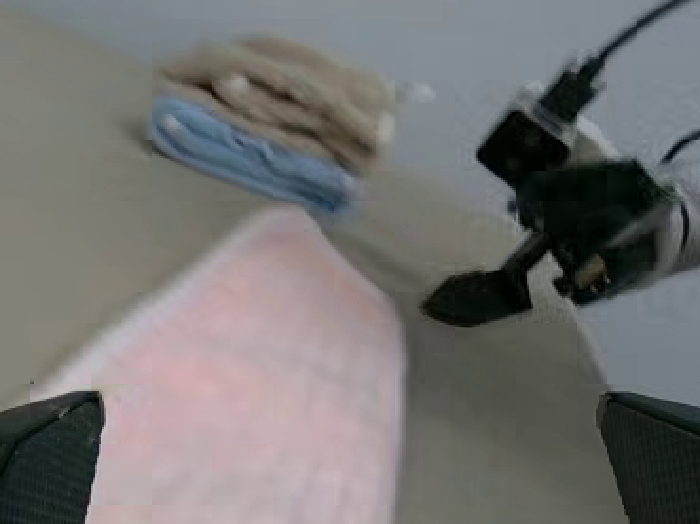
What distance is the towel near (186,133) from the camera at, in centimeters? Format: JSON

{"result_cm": 48.3}

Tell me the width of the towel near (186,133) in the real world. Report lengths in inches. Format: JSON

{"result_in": 1.2}

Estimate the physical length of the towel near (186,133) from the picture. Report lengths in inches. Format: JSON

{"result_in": 5.5}

